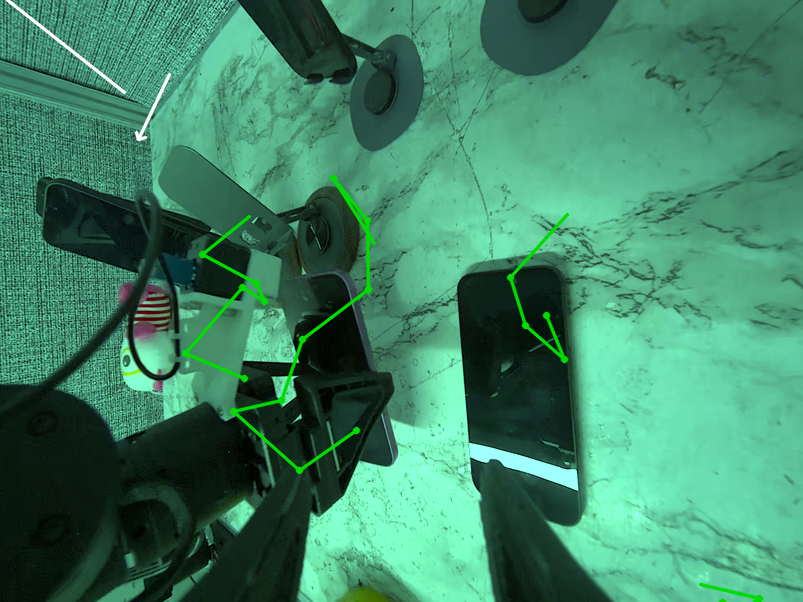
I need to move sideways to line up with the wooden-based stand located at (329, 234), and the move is 2.2 inches to the left.
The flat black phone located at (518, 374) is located 5.6 inches from the end effector's fingertips.
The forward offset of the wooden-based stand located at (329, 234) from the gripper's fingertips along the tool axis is 10.0 inches.
